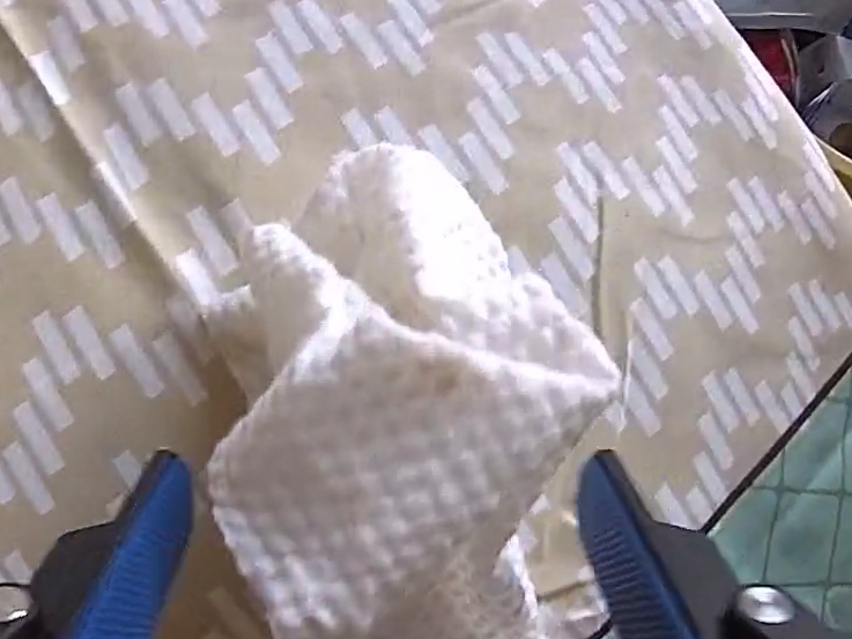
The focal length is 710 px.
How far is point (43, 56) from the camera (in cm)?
14.9
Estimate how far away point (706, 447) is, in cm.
16.2
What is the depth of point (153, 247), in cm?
14.7
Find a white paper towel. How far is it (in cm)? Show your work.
Pixel: (420, 384)
Edge pixels: (209, 472), (539, 492)
Size in the image = sqrt((539 - 209)^2 + (492 - 472)^2) = 331 px
True size ≈ 4.6 cm
Distance = focal length * true size / size in the image = 710 * 4.6 / 331 = 9.9 cm
